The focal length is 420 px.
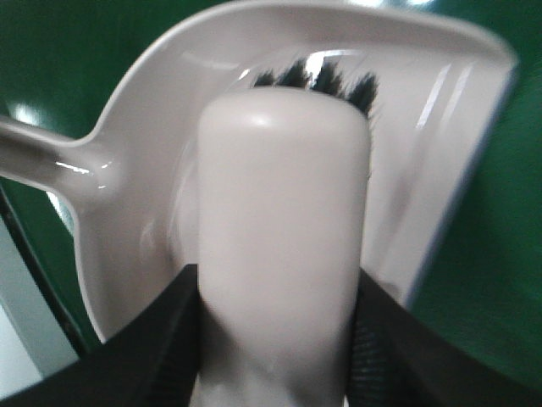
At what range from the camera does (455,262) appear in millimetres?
214

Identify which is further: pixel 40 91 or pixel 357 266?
pixel 40 91

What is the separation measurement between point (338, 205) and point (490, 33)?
151 millimetres

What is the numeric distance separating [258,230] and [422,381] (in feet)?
0.14

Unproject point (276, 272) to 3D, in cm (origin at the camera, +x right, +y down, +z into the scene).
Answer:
(0.1, 1.8, 9.1)

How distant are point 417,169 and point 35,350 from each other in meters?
0.29

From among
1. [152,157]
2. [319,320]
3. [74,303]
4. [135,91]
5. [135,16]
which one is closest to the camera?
[319,320]

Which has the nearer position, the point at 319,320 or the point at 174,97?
the point at 319,320

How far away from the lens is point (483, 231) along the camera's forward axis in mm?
208

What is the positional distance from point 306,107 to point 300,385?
0.06m

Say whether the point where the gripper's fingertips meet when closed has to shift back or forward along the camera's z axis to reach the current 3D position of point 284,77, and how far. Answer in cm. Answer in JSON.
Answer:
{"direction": "forward", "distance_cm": 7.0}

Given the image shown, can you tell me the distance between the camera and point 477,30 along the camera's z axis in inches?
7.60

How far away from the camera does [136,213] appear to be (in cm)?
24.0

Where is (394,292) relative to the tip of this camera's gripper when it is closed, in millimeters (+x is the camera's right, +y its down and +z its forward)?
(65, 24, 101)

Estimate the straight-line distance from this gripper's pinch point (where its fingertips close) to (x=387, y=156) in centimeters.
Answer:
13.1

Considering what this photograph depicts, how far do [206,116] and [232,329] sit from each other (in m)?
0.05

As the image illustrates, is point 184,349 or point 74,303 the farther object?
point 74,303

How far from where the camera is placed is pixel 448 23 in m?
0.20

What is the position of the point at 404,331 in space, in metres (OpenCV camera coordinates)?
(0.026, 0.027, 0.081)

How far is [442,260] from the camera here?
0.708 ft

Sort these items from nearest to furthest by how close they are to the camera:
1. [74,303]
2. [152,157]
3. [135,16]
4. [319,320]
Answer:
[319,320]
[152,157]
[135,16]
[74,303]

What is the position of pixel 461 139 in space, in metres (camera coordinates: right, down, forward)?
(0.094, -0.025, 0.208)

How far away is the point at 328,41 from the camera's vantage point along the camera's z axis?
223mm

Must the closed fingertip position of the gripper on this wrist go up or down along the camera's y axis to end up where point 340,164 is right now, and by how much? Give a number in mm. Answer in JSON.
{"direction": "up", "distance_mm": 36}

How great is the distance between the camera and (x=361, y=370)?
68 mm

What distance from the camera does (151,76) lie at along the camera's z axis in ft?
0.70
